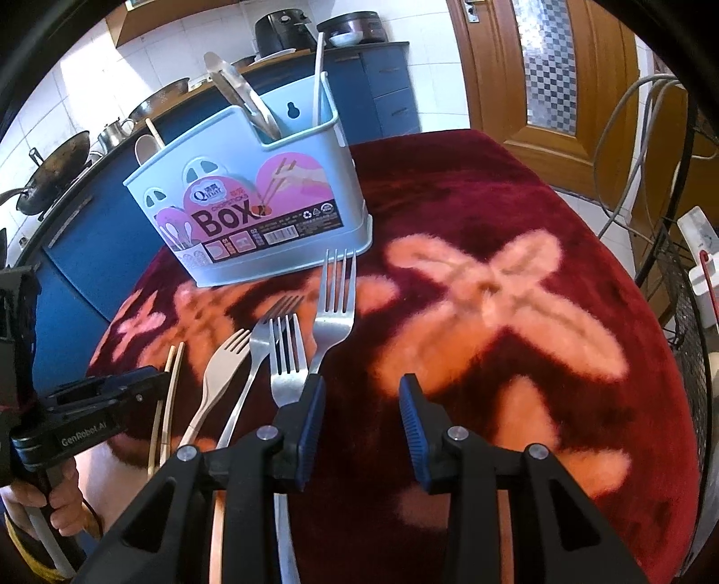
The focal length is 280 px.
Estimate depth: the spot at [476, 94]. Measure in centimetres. 94.7 centimetres
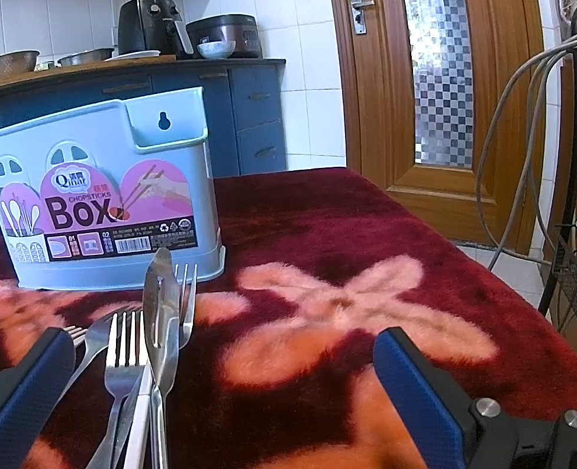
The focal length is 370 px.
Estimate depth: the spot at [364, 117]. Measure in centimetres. 147.8 centimetres
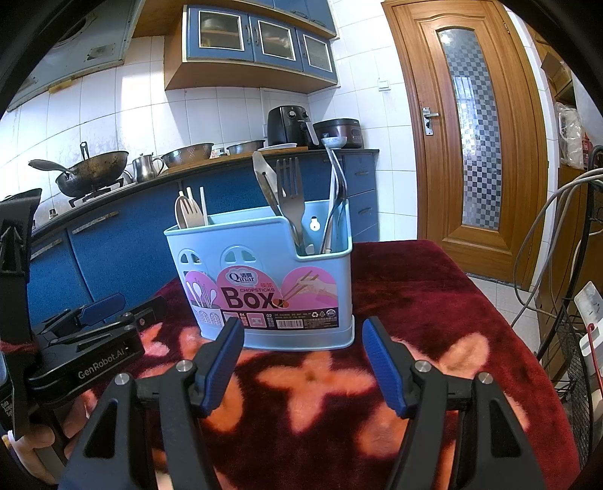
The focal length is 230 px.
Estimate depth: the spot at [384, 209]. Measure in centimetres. 152.9 centimetres
